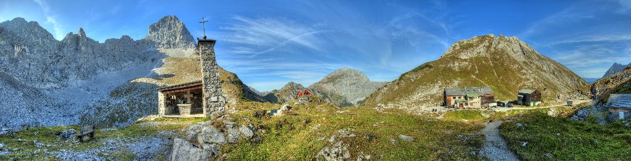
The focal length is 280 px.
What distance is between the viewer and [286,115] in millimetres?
28203

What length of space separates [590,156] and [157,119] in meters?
37.7

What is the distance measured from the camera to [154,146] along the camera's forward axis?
20625 millimetres

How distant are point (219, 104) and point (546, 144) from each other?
28428 millimetres

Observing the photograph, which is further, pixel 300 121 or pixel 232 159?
pixel 300 121

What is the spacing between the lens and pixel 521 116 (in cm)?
2944

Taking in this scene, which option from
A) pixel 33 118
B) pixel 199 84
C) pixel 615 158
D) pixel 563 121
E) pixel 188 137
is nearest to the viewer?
pixel 615 158

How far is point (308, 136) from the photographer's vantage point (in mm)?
21469

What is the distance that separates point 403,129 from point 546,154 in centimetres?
888

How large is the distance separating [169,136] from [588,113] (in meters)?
54.7

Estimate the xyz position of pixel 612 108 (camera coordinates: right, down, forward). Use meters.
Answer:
(38.95, 3.64, 36.34)

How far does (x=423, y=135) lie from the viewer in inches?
830

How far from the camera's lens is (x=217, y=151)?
62.6ft

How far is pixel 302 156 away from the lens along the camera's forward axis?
720 inches

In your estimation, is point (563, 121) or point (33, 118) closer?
point (563, 121)

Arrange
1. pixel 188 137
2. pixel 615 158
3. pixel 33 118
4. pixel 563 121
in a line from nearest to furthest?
pixel 615 158, pixel 188 137, pixel 563 121, pixel 33 118

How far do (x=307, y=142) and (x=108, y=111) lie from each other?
8412cm

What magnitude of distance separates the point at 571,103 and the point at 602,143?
6629cm

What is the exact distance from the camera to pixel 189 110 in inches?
1379

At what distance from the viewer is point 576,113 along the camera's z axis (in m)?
42.5

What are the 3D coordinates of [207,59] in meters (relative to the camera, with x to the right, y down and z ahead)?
(-11.66, -2.26, 29.84)

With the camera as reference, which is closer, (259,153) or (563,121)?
(259,153)

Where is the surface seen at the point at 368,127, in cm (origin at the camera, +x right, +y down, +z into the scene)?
(440, 386, 2284)
